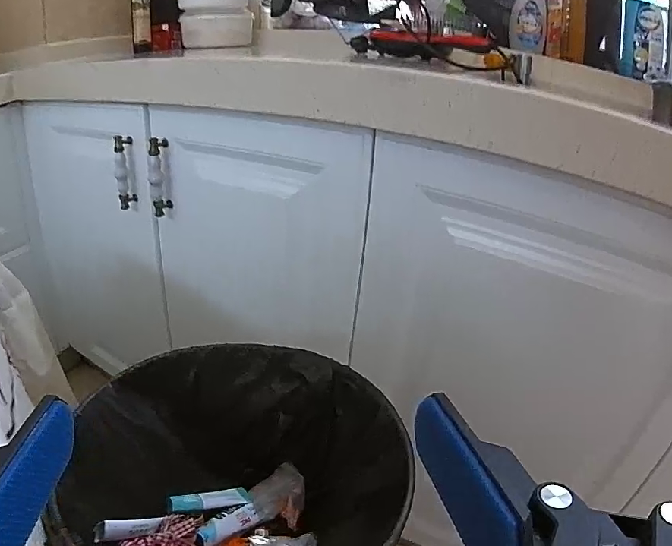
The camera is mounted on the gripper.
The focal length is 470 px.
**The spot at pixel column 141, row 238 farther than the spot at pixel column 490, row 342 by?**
It's 0.219 m farther away.

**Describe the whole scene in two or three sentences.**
A gripper with two blue pads is positioned over a round, black-lined bin holding some tubes, stringy material and crumpled plastic. Behind it are white cabinets under a curved beige counter. Various items sit on the counter, including white plastic containers, bottles and a red and black object with a dark cable.

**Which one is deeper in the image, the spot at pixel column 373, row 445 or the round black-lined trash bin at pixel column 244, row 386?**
The round black-lined trash bin at pixel column 244, row 386, it's more distant.

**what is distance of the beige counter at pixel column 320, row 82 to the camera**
Depth: 0.444 m.

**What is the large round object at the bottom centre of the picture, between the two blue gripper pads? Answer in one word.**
Bin

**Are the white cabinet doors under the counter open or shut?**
The white cabinet doors are shut.

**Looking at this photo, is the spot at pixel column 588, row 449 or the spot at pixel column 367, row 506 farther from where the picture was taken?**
The spot at pixel column 588, row 449 is more distant.

